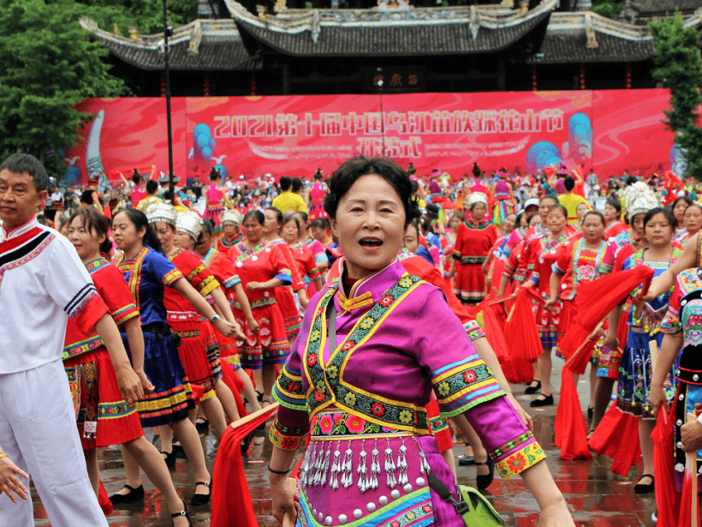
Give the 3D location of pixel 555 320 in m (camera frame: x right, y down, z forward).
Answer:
(1.92, 0.54, 8.03)

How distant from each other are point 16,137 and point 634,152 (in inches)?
754

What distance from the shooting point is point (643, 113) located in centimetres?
2704

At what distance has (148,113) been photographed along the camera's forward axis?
26849 millimetres

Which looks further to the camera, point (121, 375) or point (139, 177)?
point (139, 177)

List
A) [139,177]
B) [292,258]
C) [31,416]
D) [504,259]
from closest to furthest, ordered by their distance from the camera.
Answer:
[31,416] → [292,258] → [504,259] → [139,177]

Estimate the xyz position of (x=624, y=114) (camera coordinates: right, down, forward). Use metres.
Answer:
(8.63, -4.70, 26.97)

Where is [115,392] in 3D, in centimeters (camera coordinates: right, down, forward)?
(-127, 69, 459)

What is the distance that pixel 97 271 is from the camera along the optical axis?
14.7 ft

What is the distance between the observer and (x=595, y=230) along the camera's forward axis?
6.98 m

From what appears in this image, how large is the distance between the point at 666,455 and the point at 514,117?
23951 mm

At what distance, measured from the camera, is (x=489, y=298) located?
887 centimetres

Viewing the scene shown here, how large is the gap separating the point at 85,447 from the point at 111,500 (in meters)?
0.82

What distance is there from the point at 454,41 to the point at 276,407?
28375 mm

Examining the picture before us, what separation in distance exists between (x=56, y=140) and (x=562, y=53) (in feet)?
57.0

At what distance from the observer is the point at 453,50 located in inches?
1147

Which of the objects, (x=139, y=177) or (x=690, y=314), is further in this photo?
(x=139, y=177)

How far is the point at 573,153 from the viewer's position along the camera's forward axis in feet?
88.3

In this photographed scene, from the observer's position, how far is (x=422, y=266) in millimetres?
4605

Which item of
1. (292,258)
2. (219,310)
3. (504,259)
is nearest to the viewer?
(219,310)

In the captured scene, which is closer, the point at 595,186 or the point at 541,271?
the point at 541,271

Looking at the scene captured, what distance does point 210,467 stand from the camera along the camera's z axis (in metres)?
6.12

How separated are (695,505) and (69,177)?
25601 mm
